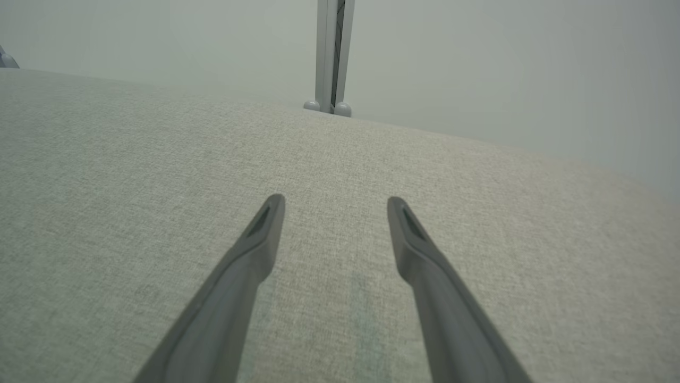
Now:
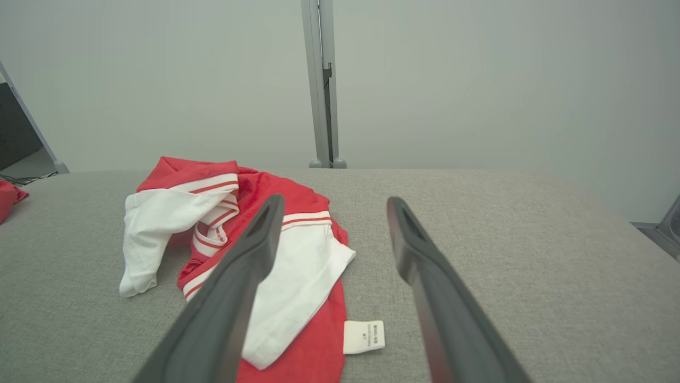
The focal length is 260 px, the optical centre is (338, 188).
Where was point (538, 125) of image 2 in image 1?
[611, 106]
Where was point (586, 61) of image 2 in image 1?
out of view
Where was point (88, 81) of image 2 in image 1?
out of view
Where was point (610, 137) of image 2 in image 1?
out of view
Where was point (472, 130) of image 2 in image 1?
[523, 95]
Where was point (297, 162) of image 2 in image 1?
[289, 99]
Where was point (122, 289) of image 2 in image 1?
out of view
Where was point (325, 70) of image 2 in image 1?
out of view
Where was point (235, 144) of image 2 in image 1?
[211, 61]
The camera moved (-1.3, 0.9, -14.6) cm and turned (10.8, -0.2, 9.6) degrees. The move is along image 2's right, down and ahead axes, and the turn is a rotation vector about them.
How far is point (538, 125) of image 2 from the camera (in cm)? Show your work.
Match in image 1: (611, 106)
Lens distortion: too large to triangulate
Depth by eye ≈ 63.0 cm
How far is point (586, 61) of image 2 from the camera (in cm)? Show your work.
Match in image 1: out of view, so can't triangulate
Depth by eye ≈ 54.2 cm
